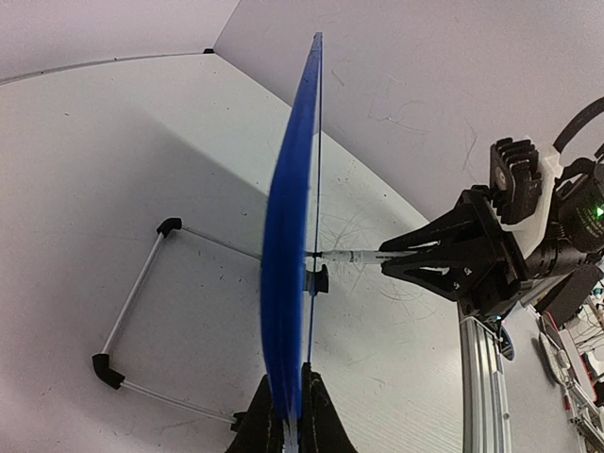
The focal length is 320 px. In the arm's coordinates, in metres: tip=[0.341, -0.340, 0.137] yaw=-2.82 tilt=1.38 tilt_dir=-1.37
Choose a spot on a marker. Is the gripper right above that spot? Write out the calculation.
Marker: pixel (354, 256)
Spot straight below the gripper: (186, 442)
Gap right in the picture ≈ 0.071 m
Gap up in the picture ≈ 0.124 m
Picture right, in the arm's axes = (cos(yaw), sin(yaw)) = (cos(-2.82), sin(-2.82)) = (-0.949, -0.316)
Picture up, in the arm's axes = (-sin(yaw), cos(yaw)) = (0.316, -0.949)
Move = gap right × picture right + gap up × picture up = 0.071 × (-0.949, -0.316) + 0.124 × (0.316, -0.949) = (-0.028, -0.140) m
Target = tip + move = (0.341, -0.340) + (-0.028, -0.140) = (0.313, -0.480) m
Distance to move = √((-0.028)² + (-0.140)²) = 0.143 m
Lined up (within 0.02 m)? 0.143 ≥ 0.02, so no
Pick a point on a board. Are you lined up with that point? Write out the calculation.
Board: pixel (287, 236)
Spot straight below the gripper: (186, 442)
Gap right in the picture ≈ -0.035 m (measured in the arm's xy plane; from this camera angle, the point appears right of the landing spot)
Gap up in the picture ≈ -0.003 m
Picture right, in the arm's axes = (cos(yaw), sin(yaw)) = (cos(-2.82), sin(-2.82)) = (-0.949, -0.316)
Picture up, in the arm's axes = (-sin(yaw), cos(yaw)) = (0.316, -0.949)
Move = gap right × picture right + gap up × picture up = -0.035 × (-0.949, -0.316) + (-0.003) × (0.316, -0.949) = (0.032, 0.014) m
Target = tip + move = (0.341, -0.340) + (0.032, 0.014) = (0.373, -0.326) m
Distance to move = √(0.032² + 0.014²) = 0.035 m
Lined up (within 0.02 m)? 0.035 ≥ 0.02, so no
